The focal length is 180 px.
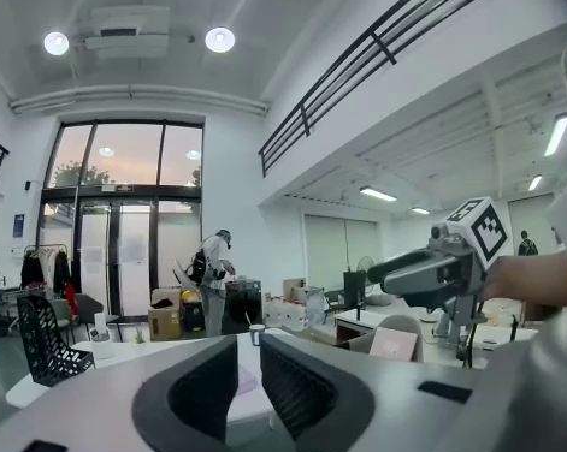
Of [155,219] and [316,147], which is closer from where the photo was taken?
[316,147]

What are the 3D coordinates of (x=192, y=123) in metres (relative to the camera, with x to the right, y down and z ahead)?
(-2.061, -2.539, 3.754)

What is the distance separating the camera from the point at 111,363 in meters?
0.394

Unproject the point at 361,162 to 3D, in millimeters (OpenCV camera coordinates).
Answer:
(1209, -970, 2748)

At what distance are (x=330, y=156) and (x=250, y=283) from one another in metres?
2.039

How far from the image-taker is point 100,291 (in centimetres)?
214.6

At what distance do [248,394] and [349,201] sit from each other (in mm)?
4991

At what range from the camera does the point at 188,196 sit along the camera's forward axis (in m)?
3.385

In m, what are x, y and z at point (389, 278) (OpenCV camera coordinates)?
(0.135, 0.062, 0.215)

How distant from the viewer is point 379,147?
2.404 meters

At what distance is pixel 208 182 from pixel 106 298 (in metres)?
3.064

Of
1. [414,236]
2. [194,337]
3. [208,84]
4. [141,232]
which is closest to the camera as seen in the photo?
[194,337]

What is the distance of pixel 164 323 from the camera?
2.051 meters

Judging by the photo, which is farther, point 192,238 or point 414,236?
point 414,236

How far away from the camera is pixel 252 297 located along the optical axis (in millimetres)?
2560

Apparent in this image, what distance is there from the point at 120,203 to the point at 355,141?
394.4cm

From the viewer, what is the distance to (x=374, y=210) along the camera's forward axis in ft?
19.919

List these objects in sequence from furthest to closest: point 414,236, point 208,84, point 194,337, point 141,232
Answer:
point 414,236 > point 208,84 > point 141,232 > point 194,337

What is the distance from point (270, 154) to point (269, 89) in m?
1.542

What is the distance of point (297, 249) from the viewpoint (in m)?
4.220

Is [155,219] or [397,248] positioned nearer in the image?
[155,219]

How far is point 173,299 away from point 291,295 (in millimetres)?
2377

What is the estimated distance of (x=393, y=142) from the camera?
7.448ft
